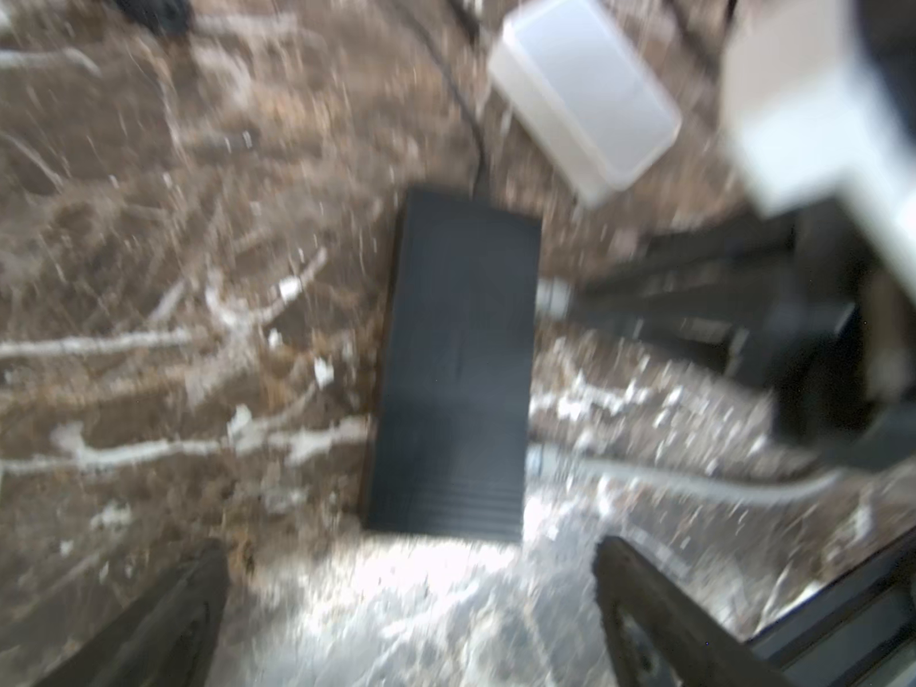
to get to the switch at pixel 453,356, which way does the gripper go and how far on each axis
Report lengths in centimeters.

Right: 2.1 centimetres, then up: 0.9 centimetres, then forward: 8.2 centimetres.

